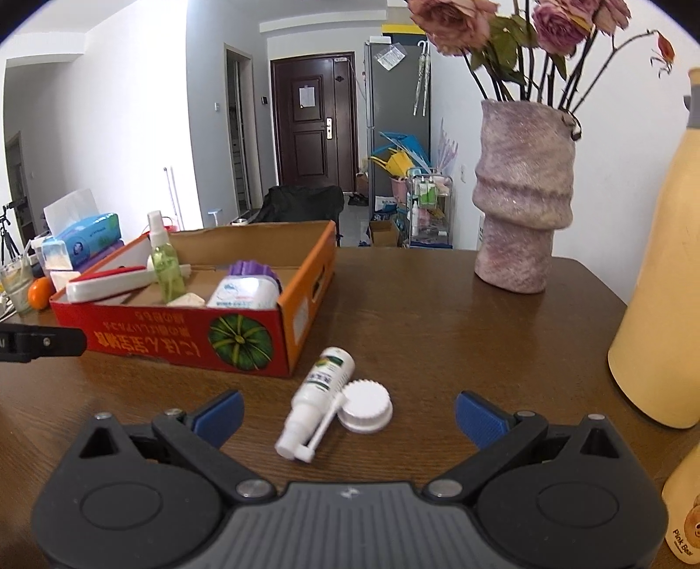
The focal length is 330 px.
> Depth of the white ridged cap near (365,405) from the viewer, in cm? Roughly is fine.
22 centimeters.
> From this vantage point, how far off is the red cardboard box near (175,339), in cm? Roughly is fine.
26 centimeters.
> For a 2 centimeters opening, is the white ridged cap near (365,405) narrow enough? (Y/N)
N.
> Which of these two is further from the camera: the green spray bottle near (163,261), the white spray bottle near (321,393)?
The green spray bottle.
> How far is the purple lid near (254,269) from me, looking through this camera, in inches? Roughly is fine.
13 inches.
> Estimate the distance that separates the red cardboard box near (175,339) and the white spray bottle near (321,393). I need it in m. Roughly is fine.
0.15 meters.
